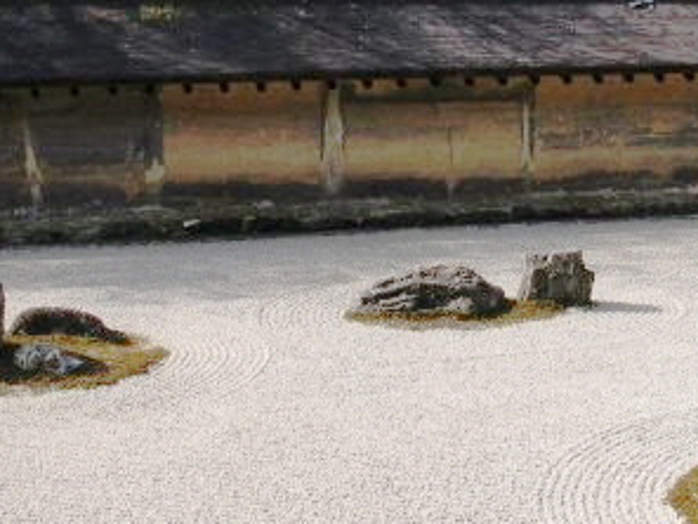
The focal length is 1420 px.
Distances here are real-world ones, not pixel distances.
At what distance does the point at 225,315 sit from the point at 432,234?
3.72 meters

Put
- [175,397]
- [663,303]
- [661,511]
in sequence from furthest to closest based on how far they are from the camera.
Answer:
[663,303], [175,397], [661,511]

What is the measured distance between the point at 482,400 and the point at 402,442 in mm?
957

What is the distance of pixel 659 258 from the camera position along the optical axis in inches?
530

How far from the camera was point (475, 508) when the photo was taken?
24.8 feet

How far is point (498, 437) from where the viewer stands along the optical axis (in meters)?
8.64

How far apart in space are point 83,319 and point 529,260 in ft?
12.0

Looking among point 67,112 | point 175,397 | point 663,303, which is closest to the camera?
point 175,397

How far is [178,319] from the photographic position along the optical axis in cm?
1162

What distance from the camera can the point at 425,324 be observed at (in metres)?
11.3

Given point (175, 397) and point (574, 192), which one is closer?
point (175, 397)

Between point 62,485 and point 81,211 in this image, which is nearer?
point 62,485

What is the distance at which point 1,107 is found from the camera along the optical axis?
579 inches

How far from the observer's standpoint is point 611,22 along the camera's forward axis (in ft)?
51.6

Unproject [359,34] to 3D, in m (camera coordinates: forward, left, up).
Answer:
(15.31, -0.12, 2.46)

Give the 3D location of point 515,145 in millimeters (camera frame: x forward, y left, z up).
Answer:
(15451, -1820, 1279)

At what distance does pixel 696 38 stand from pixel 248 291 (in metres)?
6.29

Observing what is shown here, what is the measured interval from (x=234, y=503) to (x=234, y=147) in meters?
7.77

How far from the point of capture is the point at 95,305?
39.9 feet

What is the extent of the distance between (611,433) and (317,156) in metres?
7.16

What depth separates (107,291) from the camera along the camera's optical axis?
12.6 metres

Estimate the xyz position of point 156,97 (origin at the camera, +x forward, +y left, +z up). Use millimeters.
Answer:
(14879, 1980, 1700)

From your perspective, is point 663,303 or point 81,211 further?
point 81,211
